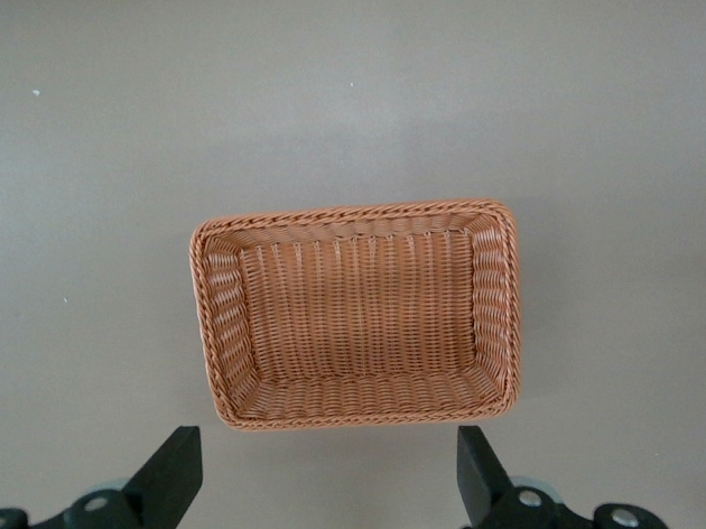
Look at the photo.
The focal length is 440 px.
**I'm wondering how far the spot at pixel (509, 507) is from the spot at pixel (647, 188). Use metres. Return JSON.**
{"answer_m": 0.508}

**Between the spot at pixel (581, 104) and the spot at pixel (87, 304), how far is it? Use metres. Return JSON.**
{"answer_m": 0.624}

**the spot at pixel (647, 188) further than 0.26 meters from cam
Return JSON.**
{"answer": true}

**Give me the range from the camera to the spot at pixel (226, 448). Use metres. Return JSON.**
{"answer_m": 0.555}

**How far off is the spot at pixel (71, 408) from whoever took this picture? Use metres. Return JSON.**
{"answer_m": 0.555}

